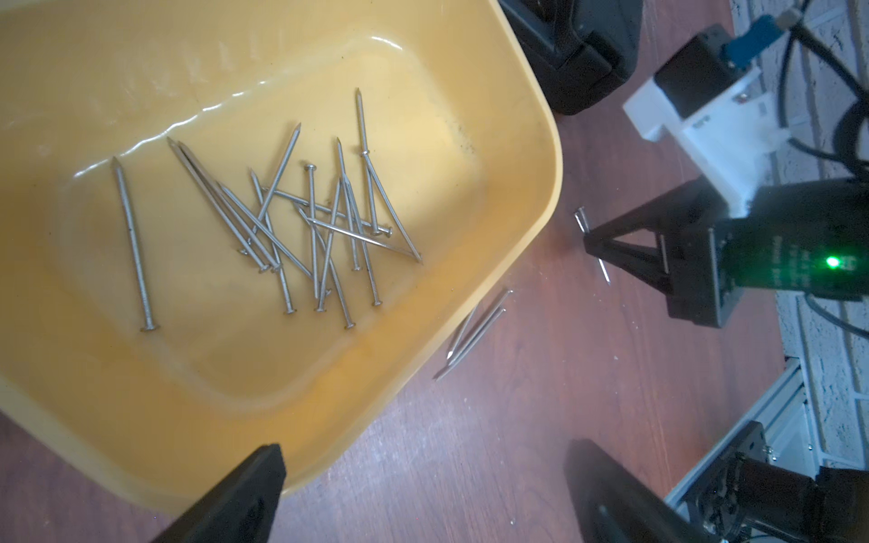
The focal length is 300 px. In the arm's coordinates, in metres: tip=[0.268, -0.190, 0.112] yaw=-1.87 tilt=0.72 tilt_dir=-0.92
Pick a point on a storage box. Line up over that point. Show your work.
Storage box: at (517, 140)
Where the gripper would land: (352, 384)
Gap right in the picture ≈ 0.092 m
Gap up in the picture ≈ 0.143 m
Picture right, in the arm's axes = (cos(yaw), sin(yaw)) = (cos(-1.87), sin(-1.87)) = (-0.295, -0.956)
Picture up, in the arm's axes = (-sin(yaw), cos(yaw)) = (0.956, -0.295)
Move = gap right × picture right + gap up × picture up = 0.092 × (-0.295, -0.956) + 0.143 × (0.956, -0.295) = (0.110, -0.130) m
Target = tip + move = (0.268, -0.190) + (0.110, -0.130) = (0.378, -0.320) m
Distance to move = √(0.110² + (-0.130)²) = 0.170 m
Lined up before the move (within 0.02 m)? 0.170 ≥ 0.02, so no
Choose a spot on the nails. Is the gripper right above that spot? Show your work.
Nails: at (312, 220)
Where the gripper would land: (352, 384)
Gap right in the picture ≈ -0.026 m
Gap up in the picture ≈ 0.089 m
Picture right, in the arm's axes = (cos(yaw), sin(yaw)) = (cos(-1.87), sin(-1.87)) = (-0.295, -0.956)
Picture up, in the arm's axes = (-sin(yaw), cos(yaw)) = (0.956, -0.295)
Move = gap right × picture right + gap up × picture up = -0.026 × (-0.295, -0.956) + 0.089 × (0.956, -0.295) = (0.093, -0.001) m
Target = tip + move = (0.268, -0.190) + (0.093, -0.001) = (0.361, -0.191) m
Distance to move = √(0.093² + (-0.001)²) = 0.093 m
Lined up (within 0.02 m)? 0.093 ≥ 0.02, so no
